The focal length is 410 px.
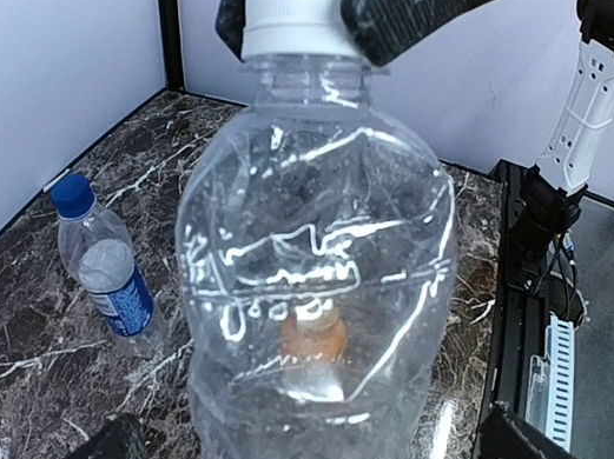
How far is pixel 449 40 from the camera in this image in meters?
0.606

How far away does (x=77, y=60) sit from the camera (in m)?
0.582

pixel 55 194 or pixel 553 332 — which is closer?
pixel 55 194

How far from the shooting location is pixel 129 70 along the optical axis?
720mm

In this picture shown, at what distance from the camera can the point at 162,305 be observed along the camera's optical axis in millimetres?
461

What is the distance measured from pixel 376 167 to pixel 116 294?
301mm

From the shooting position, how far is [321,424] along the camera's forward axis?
72 millimetres

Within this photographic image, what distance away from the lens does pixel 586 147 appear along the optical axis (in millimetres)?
382

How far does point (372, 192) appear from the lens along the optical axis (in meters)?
0.075

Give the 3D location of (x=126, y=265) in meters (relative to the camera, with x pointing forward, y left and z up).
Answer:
(0.311, 0.148, -0.030)

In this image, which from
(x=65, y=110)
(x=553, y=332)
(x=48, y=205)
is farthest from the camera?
(x=65, y=110)

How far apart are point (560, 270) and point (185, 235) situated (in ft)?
1.963

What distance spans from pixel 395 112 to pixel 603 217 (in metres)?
0.459

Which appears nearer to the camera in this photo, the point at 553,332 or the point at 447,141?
the point at 553,332

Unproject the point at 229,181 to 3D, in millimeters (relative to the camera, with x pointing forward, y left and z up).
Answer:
(72, 14, 9)

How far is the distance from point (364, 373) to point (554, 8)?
67.7 cm

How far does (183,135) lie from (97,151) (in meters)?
0.163

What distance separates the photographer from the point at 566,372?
1.369 feet

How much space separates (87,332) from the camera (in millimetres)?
423

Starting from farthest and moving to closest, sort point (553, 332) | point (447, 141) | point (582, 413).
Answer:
point (447, 141) → point (553, 332) → point (582, 413)

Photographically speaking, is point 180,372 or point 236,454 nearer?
point 236,454

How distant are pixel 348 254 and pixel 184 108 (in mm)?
765

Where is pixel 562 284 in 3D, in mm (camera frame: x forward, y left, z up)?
(518, -381, -83)
